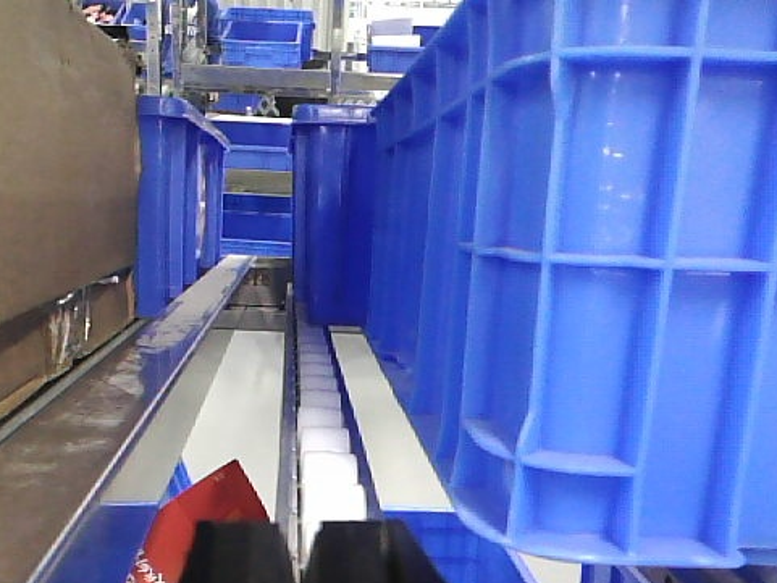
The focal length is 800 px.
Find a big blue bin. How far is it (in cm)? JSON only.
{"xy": [184, 149], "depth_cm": 67.9}
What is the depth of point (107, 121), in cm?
50.2
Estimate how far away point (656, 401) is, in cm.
21.6
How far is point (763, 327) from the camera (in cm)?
21.2
